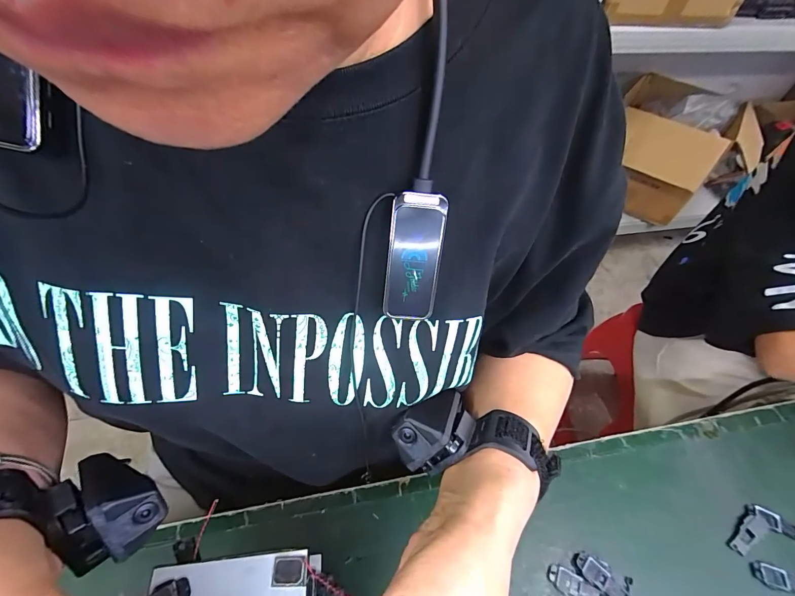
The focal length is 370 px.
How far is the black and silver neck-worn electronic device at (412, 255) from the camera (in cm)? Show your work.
Edges: (422, 192), (407, 319)
Real size ≈ 6.4 cm
Apparent size = √((422 − 407)² + (319 − 192)²) = 128 px
Distance = focal length × real size / apparent size = 370 × 6.4 / 128 = 18.5 cm
